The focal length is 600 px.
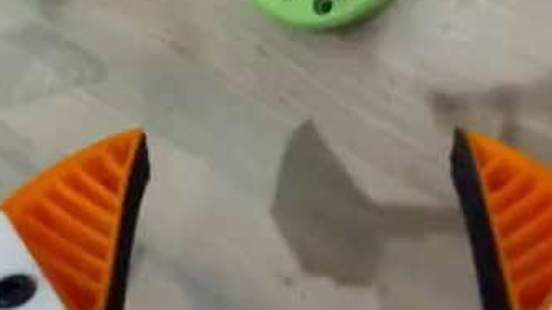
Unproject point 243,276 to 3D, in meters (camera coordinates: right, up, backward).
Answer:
(-0.017, -0.065, -0.326)

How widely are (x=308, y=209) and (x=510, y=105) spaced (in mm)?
111

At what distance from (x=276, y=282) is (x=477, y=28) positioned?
0.16m

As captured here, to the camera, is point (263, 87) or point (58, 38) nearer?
point (263, 87)

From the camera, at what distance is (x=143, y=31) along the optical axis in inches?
13.66

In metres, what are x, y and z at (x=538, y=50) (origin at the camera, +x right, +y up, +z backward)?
(0.119, 0.048, -0.269)

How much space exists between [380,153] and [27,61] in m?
0.23

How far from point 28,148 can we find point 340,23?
8.40 inches

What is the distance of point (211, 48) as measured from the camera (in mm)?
331

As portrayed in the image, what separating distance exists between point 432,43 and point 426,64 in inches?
0.42

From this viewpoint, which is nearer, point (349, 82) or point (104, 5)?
point (349, 82)

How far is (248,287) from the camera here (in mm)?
325

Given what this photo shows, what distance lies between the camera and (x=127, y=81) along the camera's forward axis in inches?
13.85

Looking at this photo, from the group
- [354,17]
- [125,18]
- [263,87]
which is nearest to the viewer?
[354,17]

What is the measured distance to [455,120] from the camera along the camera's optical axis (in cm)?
28.3

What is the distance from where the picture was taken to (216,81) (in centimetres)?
33.0

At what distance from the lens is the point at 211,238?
1.092 feet

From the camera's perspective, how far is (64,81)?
0.37 meters

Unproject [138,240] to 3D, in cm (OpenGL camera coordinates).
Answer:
(-7.9, -4.9, -35.1)

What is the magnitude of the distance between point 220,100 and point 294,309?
11.8 centimetres

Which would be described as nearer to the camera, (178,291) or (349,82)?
(349,82)

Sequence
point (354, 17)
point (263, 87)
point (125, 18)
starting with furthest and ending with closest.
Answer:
point (125, 18), point (263, 87), point (354, 17)

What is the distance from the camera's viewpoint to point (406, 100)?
0.29 m
